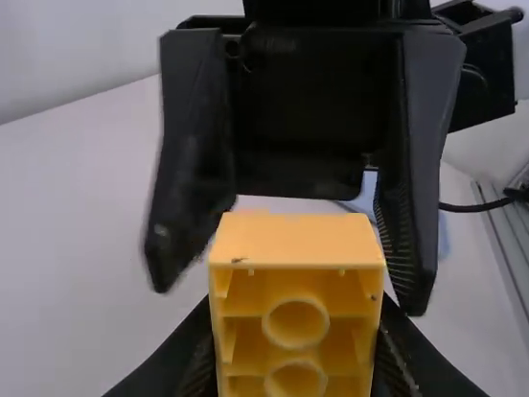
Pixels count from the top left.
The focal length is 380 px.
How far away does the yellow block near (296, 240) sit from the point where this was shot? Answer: Approximately 7.5 cm
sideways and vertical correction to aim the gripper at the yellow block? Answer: 0.0 cm to the right, 2.7 cm up
